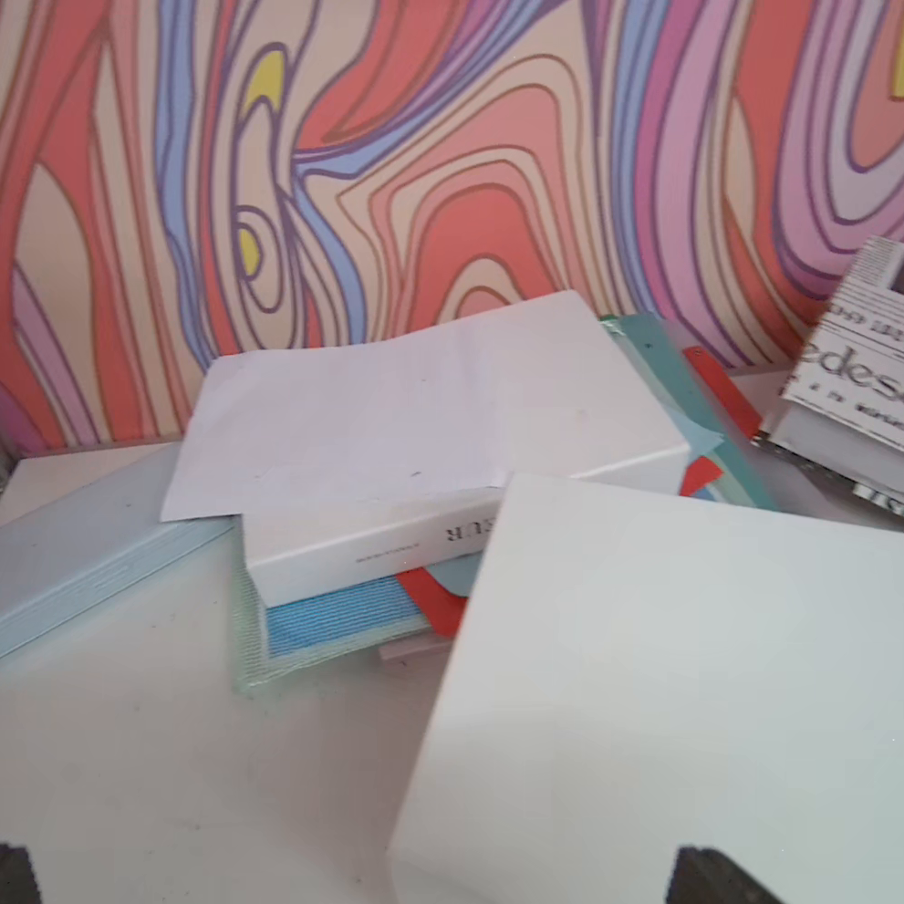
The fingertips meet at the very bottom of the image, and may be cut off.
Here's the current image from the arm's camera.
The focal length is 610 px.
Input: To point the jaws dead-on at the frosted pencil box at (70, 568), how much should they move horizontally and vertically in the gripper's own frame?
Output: left: 20.4 cm, down: 11.2 cm
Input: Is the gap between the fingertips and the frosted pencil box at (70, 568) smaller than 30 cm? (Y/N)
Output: N
